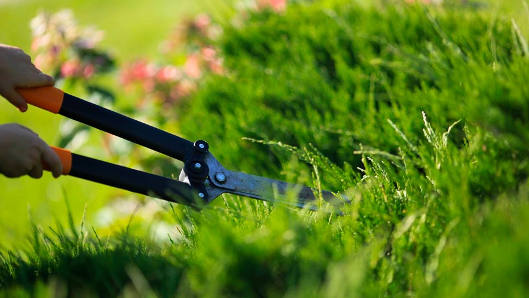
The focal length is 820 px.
how far away is the flowering plant seen at <72, 63> from the black metal shaft seen at <124, 127>
Answer in meters. Return JSON. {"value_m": 0.81}
how far away is the pruning shears seen at <175, 146> from the metal blade seen at <265, 187>
Answer in meters. Return JSON. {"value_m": 0.15}
how far away is the orange rubber grip seen at <43, 97> from the point at <229, 109>
Answer in meters. Return JSON. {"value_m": 0.51}
how far away is the point at <290, 46> from the point at <204, 178>
Answer in meters. Return JSON. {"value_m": 0.67}
